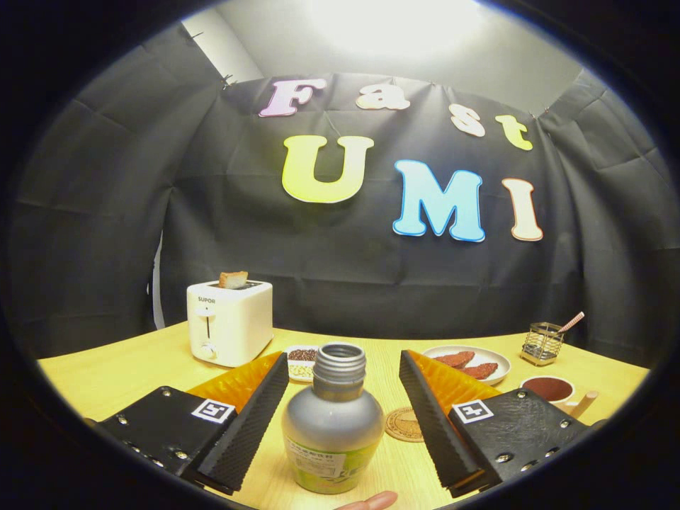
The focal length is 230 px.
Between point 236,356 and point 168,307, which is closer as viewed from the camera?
point 236,356

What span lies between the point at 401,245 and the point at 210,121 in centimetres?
103.1

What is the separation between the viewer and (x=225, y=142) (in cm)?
74.2

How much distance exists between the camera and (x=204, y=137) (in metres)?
0.75

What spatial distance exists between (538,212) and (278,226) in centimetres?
98.8

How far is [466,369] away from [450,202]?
568 millimetres

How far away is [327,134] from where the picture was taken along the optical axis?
2.392 feet

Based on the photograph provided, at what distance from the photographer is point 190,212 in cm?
71.8

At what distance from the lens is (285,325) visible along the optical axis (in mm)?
666

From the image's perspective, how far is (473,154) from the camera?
2.292ft

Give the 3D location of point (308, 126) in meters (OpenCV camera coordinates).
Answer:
(-0.121, -0.550, 0.737)

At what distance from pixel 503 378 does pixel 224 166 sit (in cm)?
105.5

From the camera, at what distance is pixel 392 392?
0.28 metres

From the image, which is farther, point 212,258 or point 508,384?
point 212,258

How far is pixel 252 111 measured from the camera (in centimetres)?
76.0

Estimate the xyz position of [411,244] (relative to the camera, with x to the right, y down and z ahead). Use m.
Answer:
(0.213, -0.036, 0.669)

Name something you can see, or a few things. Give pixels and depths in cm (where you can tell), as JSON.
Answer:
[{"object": "toaster", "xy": [229, 321], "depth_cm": 34.3}, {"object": "round coaster", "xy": [403, 424], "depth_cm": 19.1}, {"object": "bench", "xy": [114, 379]}, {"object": "wire holder", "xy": [541, 343]}, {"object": "plate", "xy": [467, 363], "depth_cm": 36.7}, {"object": "bottle", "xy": [333, 424]}]

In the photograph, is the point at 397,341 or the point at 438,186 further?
the point at 438,186
